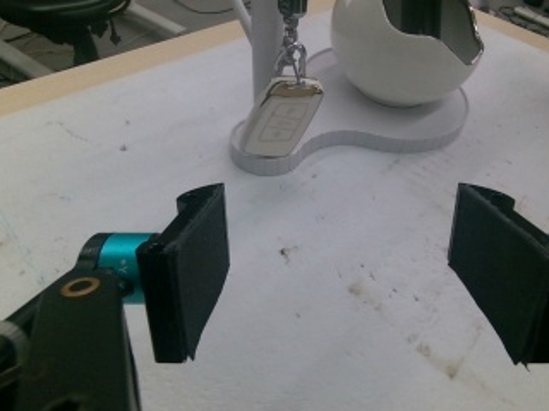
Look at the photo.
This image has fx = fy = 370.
The distance between the lens and the smooth white base plate near (424, 129) is 32.1 cm.
The image puts the spot at (40, 214) at a depth of 25.7 cm.
The spot at (477, 345) has a depth from the camera of 20.8 cm.
The scene depth at the spot at (392, 142) is 31.1 cm.
The distance between the lens and the spot at (397, 79) is 29.2 cm.
The spot at (311, 137) lies at roughly 30.4 cm from the camera.
